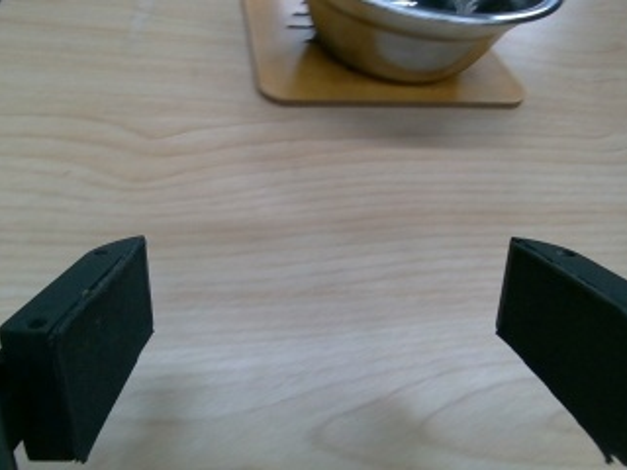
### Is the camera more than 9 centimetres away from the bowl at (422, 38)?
yes

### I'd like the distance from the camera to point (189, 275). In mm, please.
about 140 millimetres

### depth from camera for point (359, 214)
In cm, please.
about 16.7 centimetres

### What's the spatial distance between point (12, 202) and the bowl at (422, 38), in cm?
about 17.0 centimetres

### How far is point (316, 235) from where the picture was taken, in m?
about 0.157 metres

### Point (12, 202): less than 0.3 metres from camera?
yes

